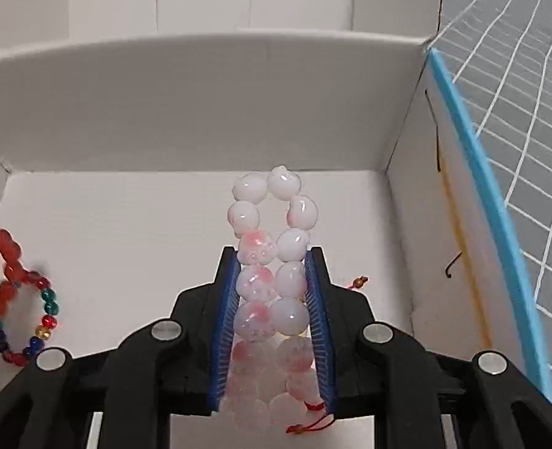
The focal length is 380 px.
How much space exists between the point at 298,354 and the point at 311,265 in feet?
0.086

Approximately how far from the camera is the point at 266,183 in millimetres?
126

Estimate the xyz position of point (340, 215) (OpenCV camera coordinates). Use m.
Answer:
(0.045, -0.006, 0.265)

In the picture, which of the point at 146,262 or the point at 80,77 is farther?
the point at 146,262

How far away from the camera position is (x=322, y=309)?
90 millimetres

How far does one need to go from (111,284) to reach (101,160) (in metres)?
0.097

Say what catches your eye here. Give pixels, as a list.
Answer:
- pink-and-white bead bracelet (272, 246)

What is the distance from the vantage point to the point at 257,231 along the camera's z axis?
0.119m

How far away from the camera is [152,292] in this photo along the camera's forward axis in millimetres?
237

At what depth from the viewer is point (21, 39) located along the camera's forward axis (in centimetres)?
26.9

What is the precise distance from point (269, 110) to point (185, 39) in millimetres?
71

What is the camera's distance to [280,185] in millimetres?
124

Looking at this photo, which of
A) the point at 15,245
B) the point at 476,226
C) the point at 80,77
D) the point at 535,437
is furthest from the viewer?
the point at 80,77

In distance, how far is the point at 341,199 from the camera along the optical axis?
0.272m

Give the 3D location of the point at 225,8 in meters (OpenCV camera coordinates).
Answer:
(-0.056, -0.235, 0.365)

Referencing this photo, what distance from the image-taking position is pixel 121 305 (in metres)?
0.232

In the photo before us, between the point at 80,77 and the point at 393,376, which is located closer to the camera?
the point at 393,376

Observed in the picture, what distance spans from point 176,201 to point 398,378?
0.230 meters
